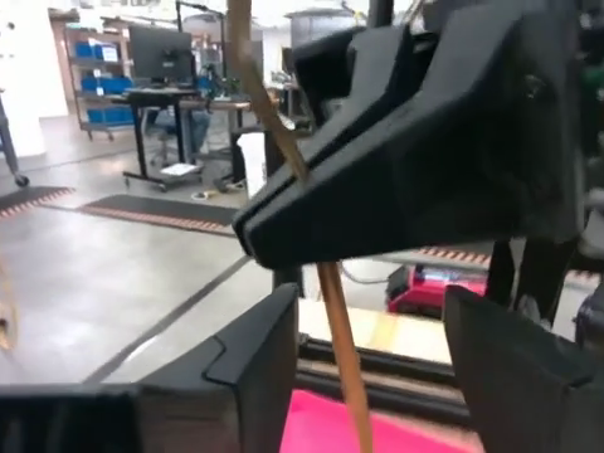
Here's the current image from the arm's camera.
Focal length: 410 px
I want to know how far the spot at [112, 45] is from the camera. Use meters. 5.26m, roughly.
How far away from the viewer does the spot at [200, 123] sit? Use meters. 4.58m from the camera.
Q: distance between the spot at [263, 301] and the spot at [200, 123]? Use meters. They're about 4.76m apart.
